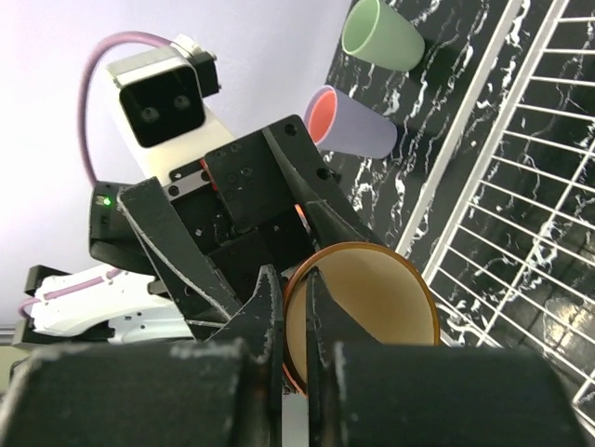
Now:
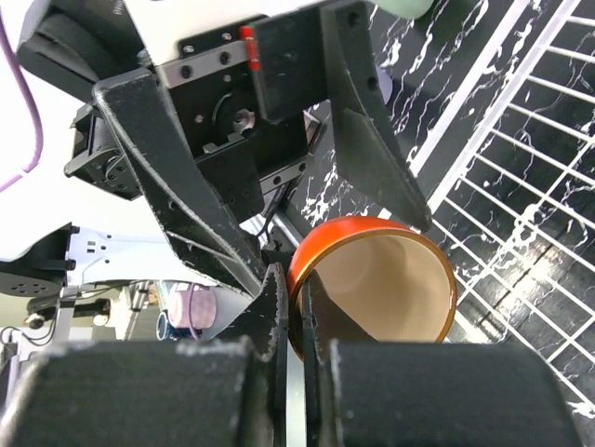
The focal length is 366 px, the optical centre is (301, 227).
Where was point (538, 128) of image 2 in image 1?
[539, 150]
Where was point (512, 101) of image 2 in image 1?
[508, 129]
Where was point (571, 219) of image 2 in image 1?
[588, 231]
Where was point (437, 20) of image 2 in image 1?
[429, 69]
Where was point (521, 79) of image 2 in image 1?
[512, 108]
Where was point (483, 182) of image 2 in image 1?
[496, 207]
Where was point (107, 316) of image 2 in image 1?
hidden
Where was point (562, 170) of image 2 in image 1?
[568, 185]
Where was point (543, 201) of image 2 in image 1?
[554, 216]
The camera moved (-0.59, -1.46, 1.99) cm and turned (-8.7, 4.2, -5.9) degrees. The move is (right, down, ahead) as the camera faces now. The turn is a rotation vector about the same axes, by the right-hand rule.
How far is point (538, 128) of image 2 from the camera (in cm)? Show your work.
Same point in image 1: (539, 150)
Lens distortion: small
With the camera's turn undone = (539, 150) rotated by (8.7, -4.2, 5.9) degrees = (520, 119)
Shift in x = 520 − 538 = -18 px
Pixels from centre = 520 − 301 = 219 px
Depth = (focal length × move right − pixels from centre × move ahead) ÷ shift = (366 × (-0.59) − 219 × 1.99) ÷ (-18) = (-215.94 − 435.81) ÷ (-18) = -651.75 ÷ (-18) = 36.2 cm
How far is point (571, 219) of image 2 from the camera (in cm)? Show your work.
Same point in image 1: (588, 231)
Lens distortion: small
With the camera's turn undone = (588, 231) rotated by (8.7, -4.2, 5.9) degrees = (549, 203)
Shift in x = 549 − 571 = -22 px
Pixels from centre = 549 − 301 = 248 px
Depth = (focal length × move right − pixels from centre × move ahead) ÷ shift = (366 × (-0.59) − 248 × 1.99) ÷ (-22) = (-215.94 − 493.52) ÷ (-22) = -709.46 ÷ (-22) = 32.2 cm
